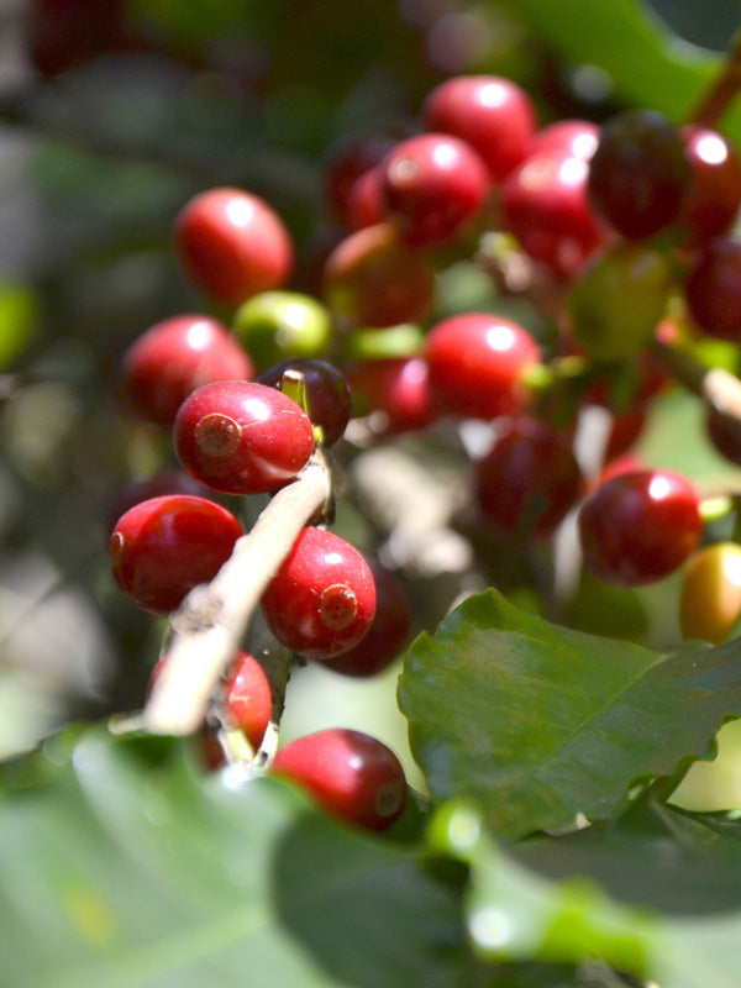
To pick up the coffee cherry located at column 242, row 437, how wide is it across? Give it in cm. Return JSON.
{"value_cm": 1.4}
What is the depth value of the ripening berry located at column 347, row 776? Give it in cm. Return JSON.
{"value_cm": 17.1}
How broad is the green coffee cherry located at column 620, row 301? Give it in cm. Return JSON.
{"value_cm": 1.1}
